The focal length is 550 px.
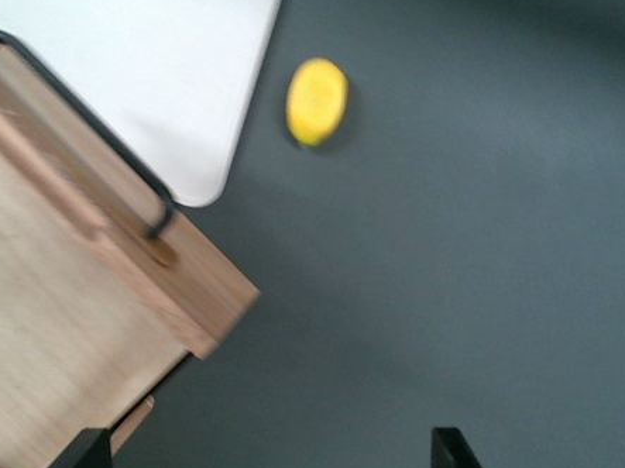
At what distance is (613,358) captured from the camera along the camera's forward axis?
0.599m

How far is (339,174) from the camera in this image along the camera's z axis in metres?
0.591

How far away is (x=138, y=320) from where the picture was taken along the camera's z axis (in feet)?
1.170

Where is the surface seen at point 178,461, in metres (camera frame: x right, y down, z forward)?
(-0.167, 0.284, 0.663)

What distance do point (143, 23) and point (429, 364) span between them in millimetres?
489

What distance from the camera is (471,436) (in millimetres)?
626

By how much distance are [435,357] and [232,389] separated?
241 millimetres

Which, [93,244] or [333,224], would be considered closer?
[93,244]

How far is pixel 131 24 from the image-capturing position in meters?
0.582

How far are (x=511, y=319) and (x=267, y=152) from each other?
32.5 cm

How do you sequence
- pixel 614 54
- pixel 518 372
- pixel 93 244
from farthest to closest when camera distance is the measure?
pixel 518 372
pixel 614 54
pixel 93 244

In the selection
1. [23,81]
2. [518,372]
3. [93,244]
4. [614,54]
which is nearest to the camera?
[93,244]

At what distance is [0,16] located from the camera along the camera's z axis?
591 mm

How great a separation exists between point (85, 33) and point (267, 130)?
0.224 m

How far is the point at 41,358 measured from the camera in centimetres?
37.2

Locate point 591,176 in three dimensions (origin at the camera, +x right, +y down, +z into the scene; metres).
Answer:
(0.290, -0.059, 0.571)

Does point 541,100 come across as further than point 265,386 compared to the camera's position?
No

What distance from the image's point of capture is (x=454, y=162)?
58.0 centimetres

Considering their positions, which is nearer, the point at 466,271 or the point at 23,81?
the point at 23,81

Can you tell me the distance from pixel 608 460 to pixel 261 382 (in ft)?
1.343

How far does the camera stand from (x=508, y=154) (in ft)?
1.883

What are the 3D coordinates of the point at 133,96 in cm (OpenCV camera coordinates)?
(-19.6, -15.0, 59.3)

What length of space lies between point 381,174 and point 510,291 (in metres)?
0.191
